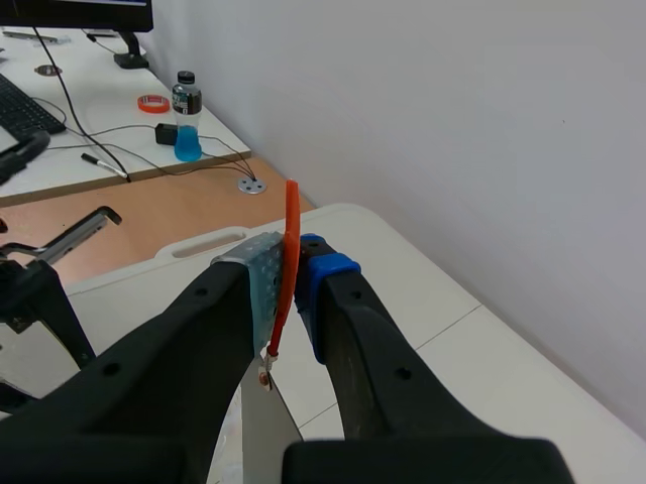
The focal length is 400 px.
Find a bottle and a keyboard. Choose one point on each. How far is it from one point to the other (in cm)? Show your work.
Bottle: at (187, 96), depth ~ 93.6 cm
Keyboard: at (23, 116), depth ~ 102.0 cm
Difference in the image plane ~ 46.2 cm
Depth difference = 102.0 - 93.6 = 8.4 cm
Distance = sqrt(difference in the image plane**2 + depth difference**2) = sqrt(46.2**2 + 8.4**2) = 47.0 cm
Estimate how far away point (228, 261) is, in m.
0.101
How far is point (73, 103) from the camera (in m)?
1.148
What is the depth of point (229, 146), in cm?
114.4
